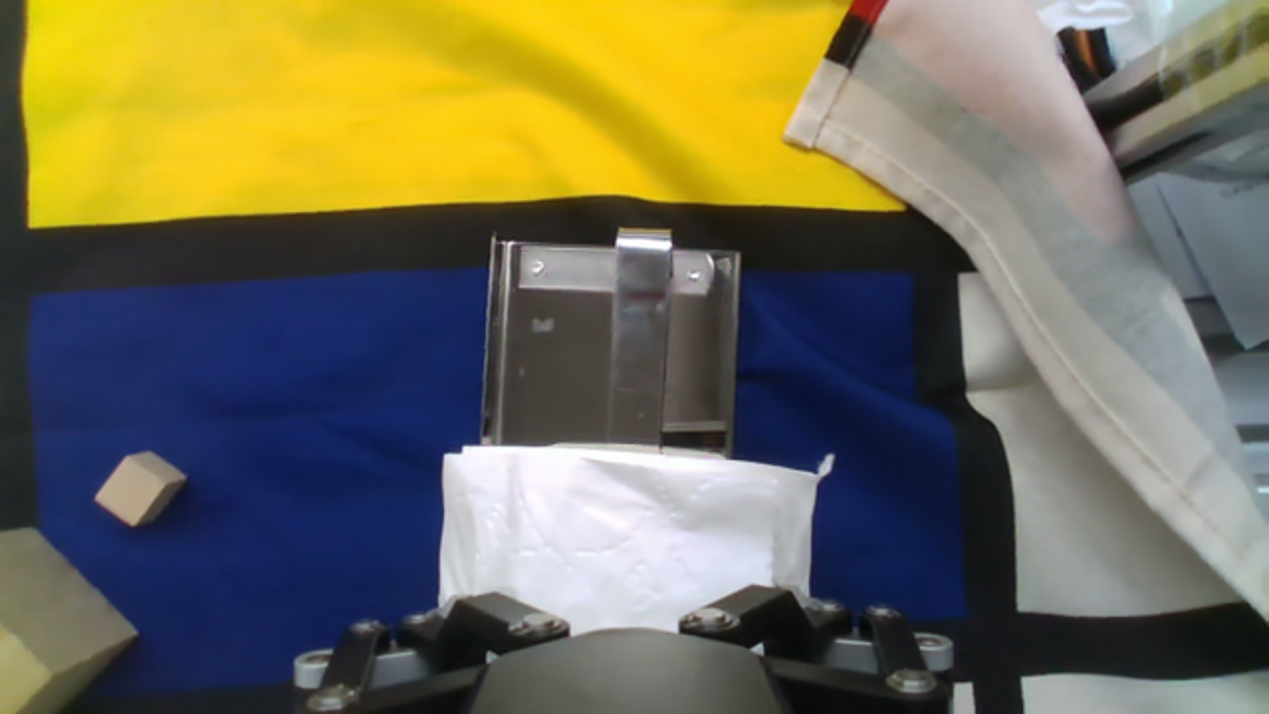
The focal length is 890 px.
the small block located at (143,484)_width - 0.02 m
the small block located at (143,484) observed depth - 0.33 m
